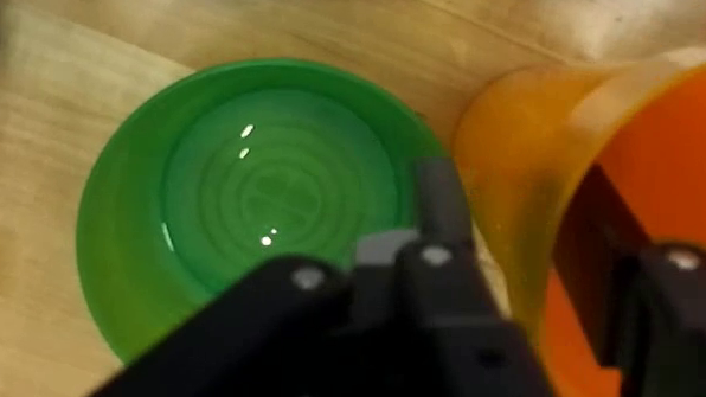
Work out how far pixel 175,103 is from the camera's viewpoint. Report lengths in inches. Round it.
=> 10 in or so.
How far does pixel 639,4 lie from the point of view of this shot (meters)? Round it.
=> The camera is 0.29 m from pixel 639,4.
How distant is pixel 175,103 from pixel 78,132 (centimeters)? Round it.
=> About 6 cm, straight-line.
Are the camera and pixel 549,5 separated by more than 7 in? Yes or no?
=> Yes.
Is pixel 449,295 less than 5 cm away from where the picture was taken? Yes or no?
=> No.
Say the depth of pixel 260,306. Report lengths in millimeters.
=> Its depth is about 113 mm.
